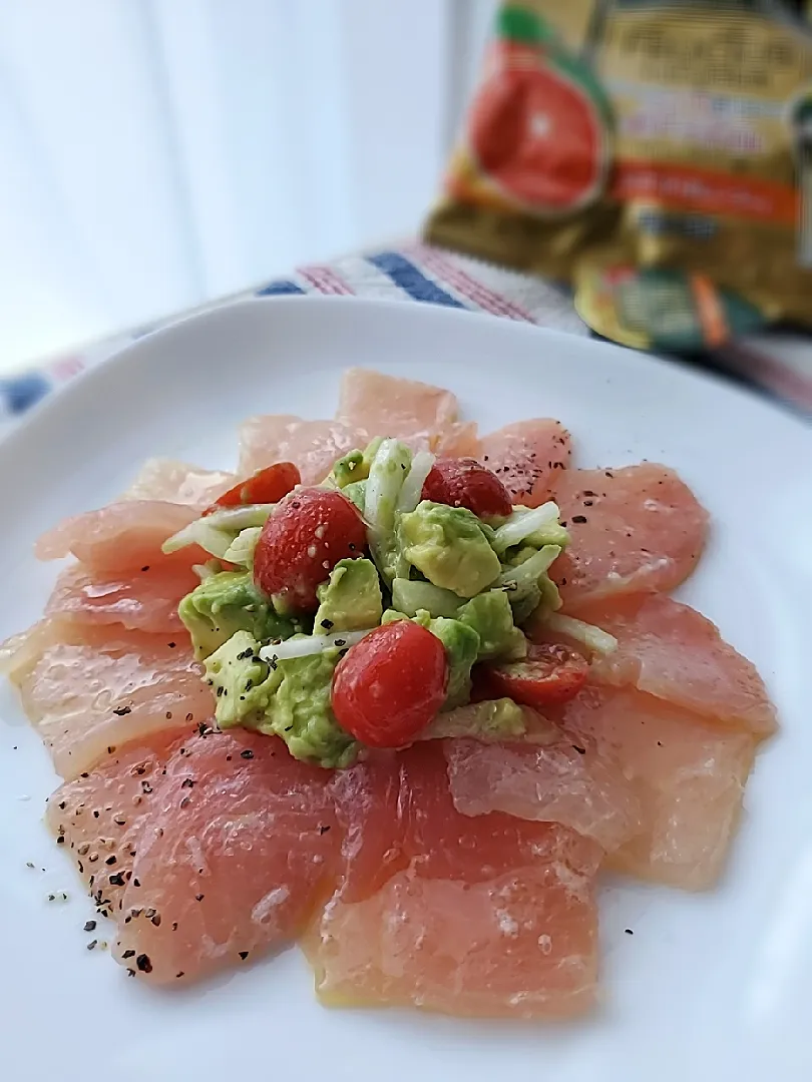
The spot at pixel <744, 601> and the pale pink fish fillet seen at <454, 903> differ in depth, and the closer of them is the pale pink fish fillet seen at <454, 903>.
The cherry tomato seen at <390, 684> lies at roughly 35 cm from the camera.
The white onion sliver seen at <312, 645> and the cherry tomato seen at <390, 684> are 3 cm apart.
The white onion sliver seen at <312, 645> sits 37 cm from the camera.
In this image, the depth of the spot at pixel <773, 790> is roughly 37 cm.
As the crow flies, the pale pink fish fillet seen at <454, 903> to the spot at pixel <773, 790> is 8 cm.
